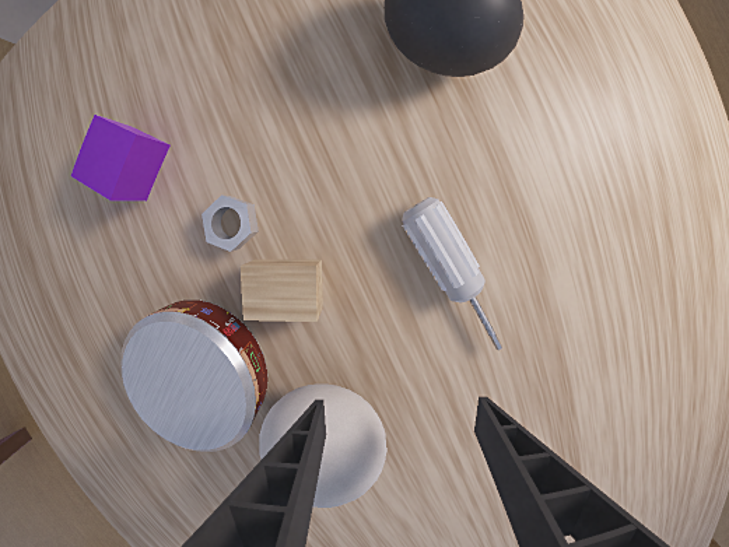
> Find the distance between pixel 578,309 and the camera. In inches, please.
roughly 7.7 inches
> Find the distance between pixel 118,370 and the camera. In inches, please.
roughly 8.0 inches
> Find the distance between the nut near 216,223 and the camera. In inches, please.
roughly 7.1 inches
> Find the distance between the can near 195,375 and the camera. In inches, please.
roughly 6.5 inches
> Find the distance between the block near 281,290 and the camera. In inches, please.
roughly 6.6 inches
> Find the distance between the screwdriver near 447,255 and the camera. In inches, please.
roughly 6.6 inches
